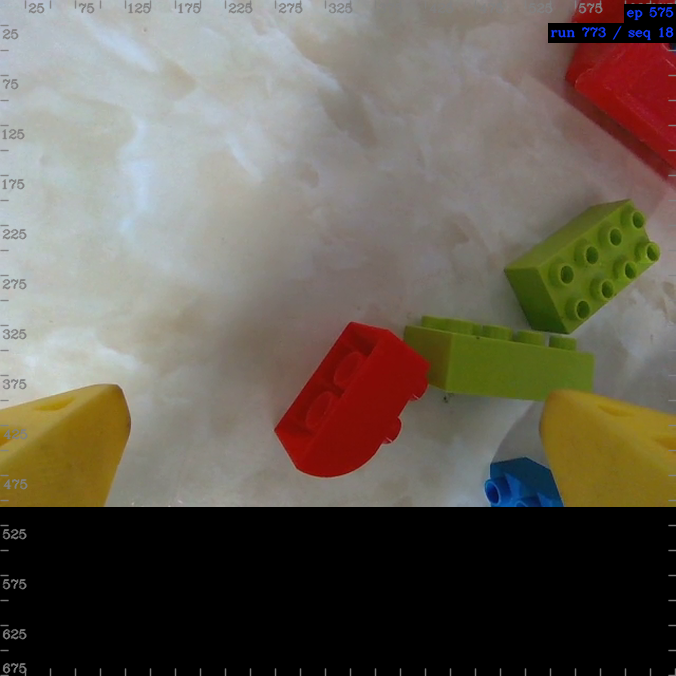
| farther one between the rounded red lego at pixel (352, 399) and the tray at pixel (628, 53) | the tray |
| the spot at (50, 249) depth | 12.7 centimetres |
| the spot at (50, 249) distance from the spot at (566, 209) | 21.0 centimetres |
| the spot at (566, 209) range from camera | 19.5 centimetres |
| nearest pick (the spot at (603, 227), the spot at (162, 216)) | the spot at (162, 216) |
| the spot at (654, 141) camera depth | 17.8 centimetres |
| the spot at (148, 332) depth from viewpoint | 13.4 centimetres |
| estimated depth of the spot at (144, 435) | 13.1 centimetres |
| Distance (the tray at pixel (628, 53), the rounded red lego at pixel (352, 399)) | 16.4 centimetres |
